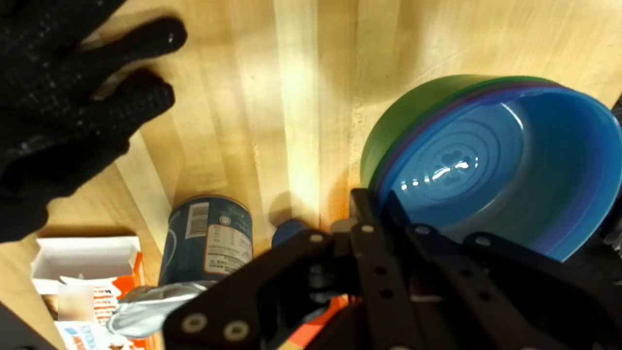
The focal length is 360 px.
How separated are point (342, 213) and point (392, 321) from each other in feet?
0.92

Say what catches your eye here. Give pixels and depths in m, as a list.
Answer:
- black glove (73,107): 0.206 m
- tin can (209,238): 0.280 m

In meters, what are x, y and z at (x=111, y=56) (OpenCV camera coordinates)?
(-0.112, -0.067, 0.199)

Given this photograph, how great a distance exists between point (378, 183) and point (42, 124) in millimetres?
188

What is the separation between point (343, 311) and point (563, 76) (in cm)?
29.3

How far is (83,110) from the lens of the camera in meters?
0.21

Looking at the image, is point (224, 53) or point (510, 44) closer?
point (224, 53)

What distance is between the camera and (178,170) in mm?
292

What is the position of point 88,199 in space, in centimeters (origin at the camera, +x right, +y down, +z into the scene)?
(-18.7, 2.0, 29.8)

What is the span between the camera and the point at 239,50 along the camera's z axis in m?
0.23

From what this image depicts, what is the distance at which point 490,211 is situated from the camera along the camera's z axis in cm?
21.7

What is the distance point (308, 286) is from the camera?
120mm

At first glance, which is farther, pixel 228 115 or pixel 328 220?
pixel 328 220

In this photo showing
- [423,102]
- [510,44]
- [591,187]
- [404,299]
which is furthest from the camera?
[510,44]

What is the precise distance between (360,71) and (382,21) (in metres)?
0.04

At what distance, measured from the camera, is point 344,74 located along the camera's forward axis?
255 millimetres

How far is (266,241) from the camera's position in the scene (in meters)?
0.37

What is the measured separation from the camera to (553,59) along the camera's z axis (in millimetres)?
270
